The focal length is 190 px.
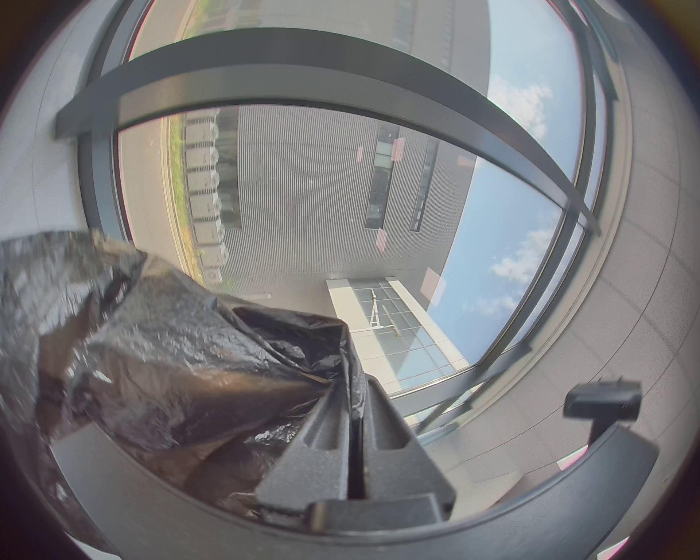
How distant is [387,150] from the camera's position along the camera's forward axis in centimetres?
47.4
